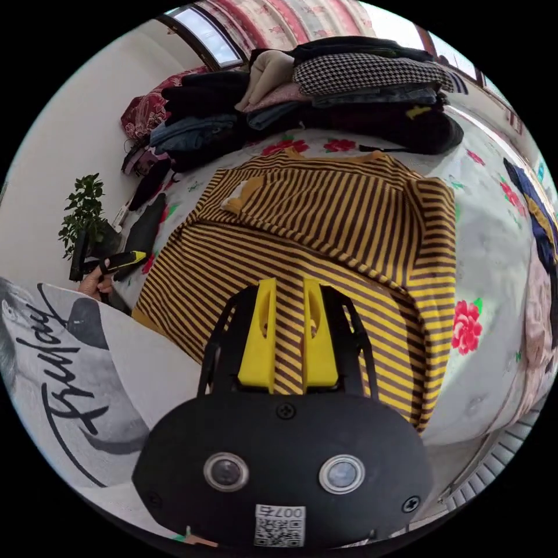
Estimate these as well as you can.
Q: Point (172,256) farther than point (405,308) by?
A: 18.6 centimetres
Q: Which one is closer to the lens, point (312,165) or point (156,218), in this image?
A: point (312,165)
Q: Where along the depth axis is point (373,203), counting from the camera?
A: 22.0 centimetres
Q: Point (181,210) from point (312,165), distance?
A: 43.2 centimetres
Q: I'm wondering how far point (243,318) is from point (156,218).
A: 65.9 centimetres
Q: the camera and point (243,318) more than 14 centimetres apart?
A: no
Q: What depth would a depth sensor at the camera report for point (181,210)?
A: 45.5 centimetres
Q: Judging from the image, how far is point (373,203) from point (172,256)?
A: 45.8 centimetres
